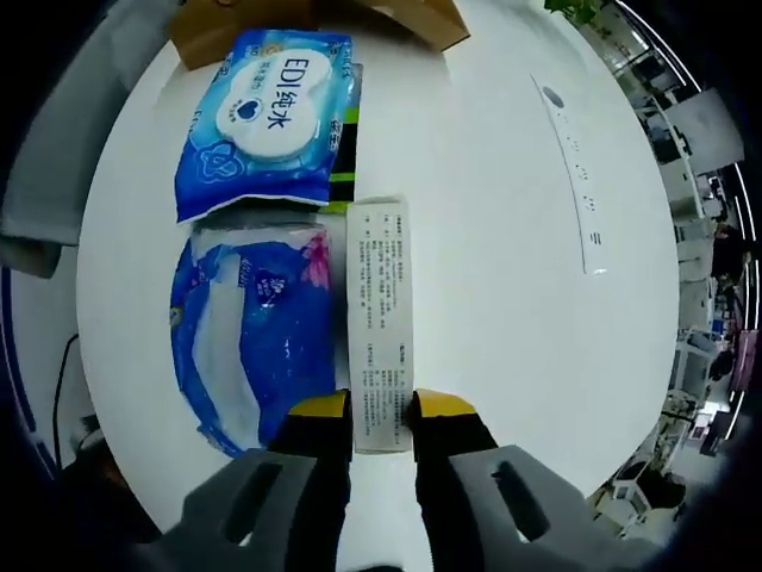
Q1. In this image, is the long white carton narrower than 0.057 metres?
A1. yes

